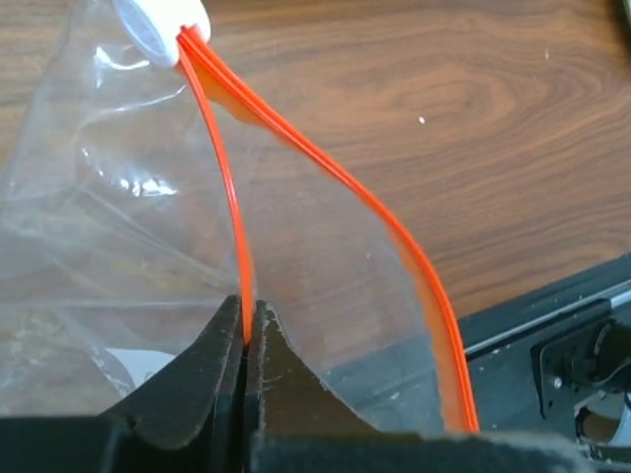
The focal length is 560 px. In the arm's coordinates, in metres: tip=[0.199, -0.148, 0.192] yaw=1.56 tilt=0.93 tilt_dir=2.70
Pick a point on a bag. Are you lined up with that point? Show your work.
Bag: at (156, 193)
Where the gripper would land if lowered straight down: (100, 253)
Gap right in the image: about 0.030 m
Gap up in the image: about 0.032 m
Image right, in the arm's axes = (cos(yaw), sin(yaw)) = (cos(1.56), sin(1.56)) = (0.011, 1.000)
Image up, in the arm's axes = (-sin(yaw), cos(yaw)) = (-1.000, 0.011)
Move = gap right * image right + gap up * image up = 0.030 * (0.011, 1.000) + 0.032 * (-1.000, 0.011) = (-0.032, 0.030) m
Goal = tip + move = (0.199, -0.148) + (-0.032, 0.030) = (0.167, -0.118) m
Distance to move = sqrt((-0.032)^2 + 0.030^2) = 0.044 m
Lined up (within 0.02 m)? 0.044 >= 0.02, so no
